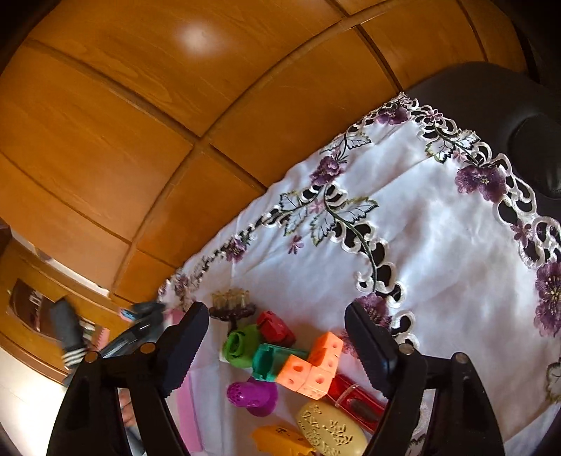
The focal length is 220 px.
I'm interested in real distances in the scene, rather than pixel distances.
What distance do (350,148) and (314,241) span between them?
0.530ft

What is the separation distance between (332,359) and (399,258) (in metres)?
0.111

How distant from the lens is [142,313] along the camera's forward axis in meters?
0.234

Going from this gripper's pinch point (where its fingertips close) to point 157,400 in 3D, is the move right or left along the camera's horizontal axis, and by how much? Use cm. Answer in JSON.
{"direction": "left", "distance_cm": 3.7}

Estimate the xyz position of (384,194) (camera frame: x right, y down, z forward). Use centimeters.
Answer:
(12.6, -5.9, 22.3)

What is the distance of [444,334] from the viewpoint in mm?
119

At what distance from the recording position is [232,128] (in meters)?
0.364

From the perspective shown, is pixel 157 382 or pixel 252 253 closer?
pixel 157 382

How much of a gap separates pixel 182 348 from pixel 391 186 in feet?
0.825

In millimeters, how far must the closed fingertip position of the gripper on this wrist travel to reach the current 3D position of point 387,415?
94

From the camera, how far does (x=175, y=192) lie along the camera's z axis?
449mm

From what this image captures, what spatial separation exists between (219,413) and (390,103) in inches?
21.92

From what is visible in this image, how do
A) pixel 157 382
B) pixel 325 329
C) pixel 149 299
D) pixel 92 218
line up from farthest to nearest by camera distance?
1. pixel 149 299
2. pixel 92 218
3. pixel 325 329
4. pixel 157 382

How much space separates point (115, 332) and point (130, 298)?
1384 mm

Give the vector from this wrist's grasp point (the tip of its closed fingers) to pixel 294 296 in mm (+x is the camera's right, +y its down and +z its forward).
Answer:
(21, 25, 124)

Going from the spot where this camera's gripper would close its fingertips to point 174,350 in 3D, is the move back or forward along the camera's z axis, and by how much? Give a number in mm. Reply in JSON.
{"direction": "back", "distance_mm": 59}

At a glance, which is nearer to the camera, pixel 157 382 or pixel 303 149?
pixel 157 382

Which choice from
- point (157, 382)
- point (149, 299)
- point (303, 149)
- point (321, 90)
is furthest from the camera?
point (149, 299)

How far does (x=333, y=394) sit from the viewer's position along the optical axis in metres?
0.141

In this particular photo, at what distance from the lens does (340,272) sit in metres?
0.224

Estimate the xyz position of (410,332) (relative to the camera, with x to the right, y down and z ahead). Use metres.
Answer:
(0.111, 0.071, 0.142)

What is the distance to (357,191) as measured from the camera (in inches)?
10.05

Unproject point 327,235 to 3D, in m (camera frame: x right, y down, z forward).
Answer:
(0.063, -0.012, 0.260)

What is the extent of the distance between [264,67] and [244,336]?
418mm

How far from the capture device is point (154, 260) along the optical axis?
1.982 ft

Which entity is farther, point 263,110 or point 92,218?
point 92,218

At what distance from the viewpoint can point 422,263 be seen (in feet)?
0.527
